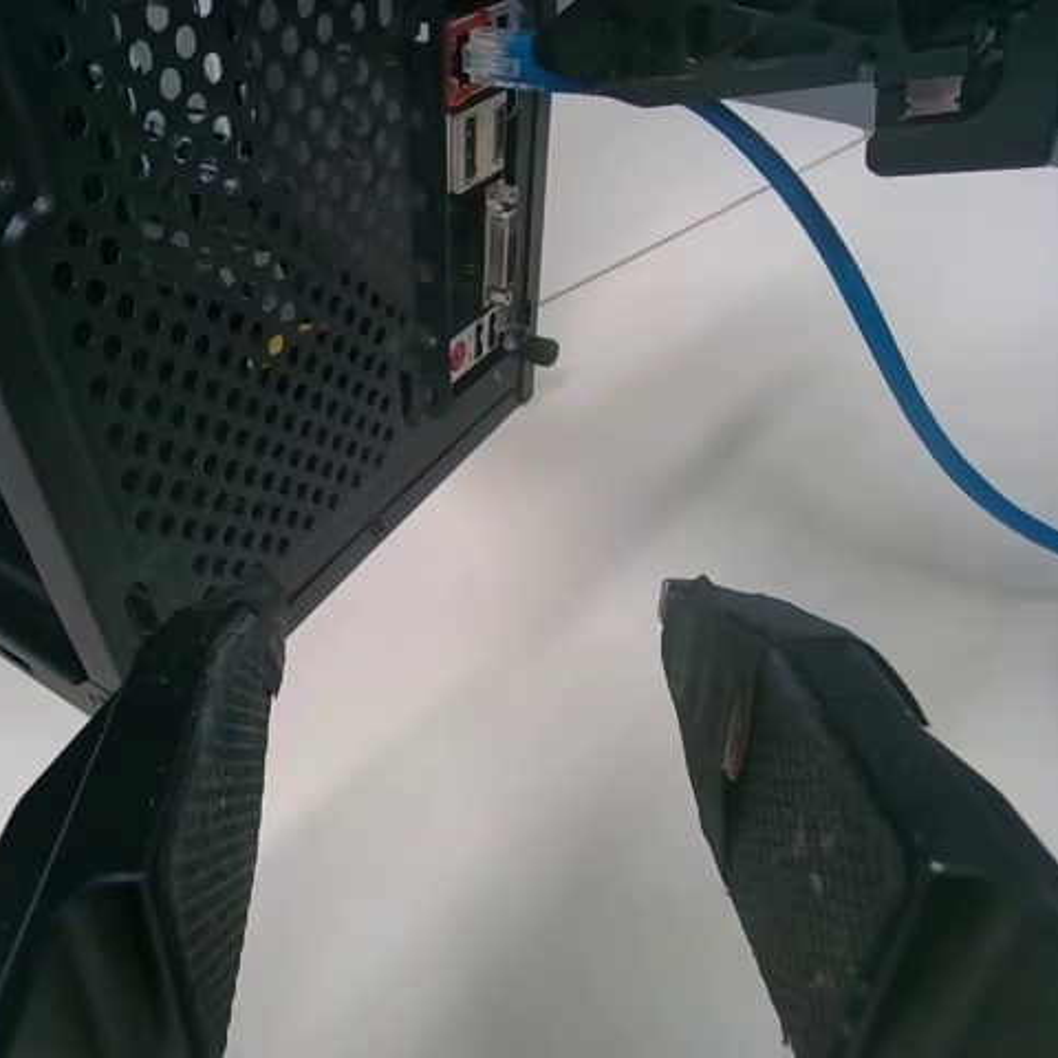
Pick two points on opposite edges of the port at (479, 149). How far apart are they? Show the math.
True size ≈ 2.2 cm
Edges: (479, 102), (479, 184)
Size in pixels = 184 − 102 = 82 px
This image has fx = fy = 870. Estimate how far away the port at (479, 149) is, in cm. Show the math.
Distance = focal length × true size / size in pixels = 870 × 2.2 / 82 = 23.3 cm
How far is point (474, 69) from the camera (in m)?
0.213
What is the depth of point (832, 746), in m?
0.065
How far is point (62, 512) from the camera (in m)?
0.166
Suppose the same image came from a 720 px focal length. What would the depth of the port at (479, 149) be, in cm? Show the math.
Distance = focal length × true size / size in pixels = 720 × 2.2 / 82 = 19.3 cm
